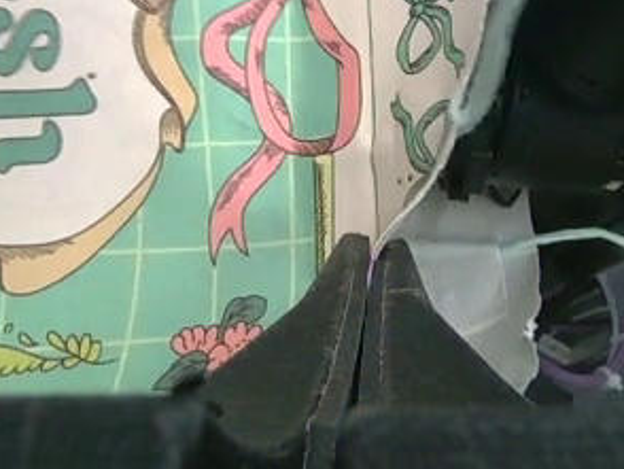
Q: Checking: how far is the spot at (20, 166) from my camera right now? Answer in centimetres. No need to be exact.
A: From the viewpoint of this photo, the spot at (20, 166) is 19 cm away.
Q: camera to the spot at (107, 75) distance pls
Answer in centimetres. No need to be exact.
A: The estimated depth of the spot at (107, 75) from the camera is 19 cm.
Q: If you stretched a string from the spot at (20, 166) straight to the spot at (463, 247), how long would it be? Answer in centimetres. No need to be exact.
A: The spot at (20, 166) and the spot at (463, 247) sit about 13 cm from each other.
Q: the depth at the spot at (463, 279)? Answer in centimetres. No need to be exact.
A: Looking through the camera, the spot at (463, 279) is about 25 cm away.
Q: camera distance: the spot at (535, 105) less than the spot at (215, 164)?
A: no
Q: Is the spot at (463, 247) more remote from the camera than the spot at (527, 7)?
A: yes
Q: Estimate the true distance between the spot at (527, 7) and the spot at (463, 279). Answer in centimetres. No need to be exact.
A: The straight-line distance between the spot at (527, 7) and the spot at (463, 279) is 9 cm.
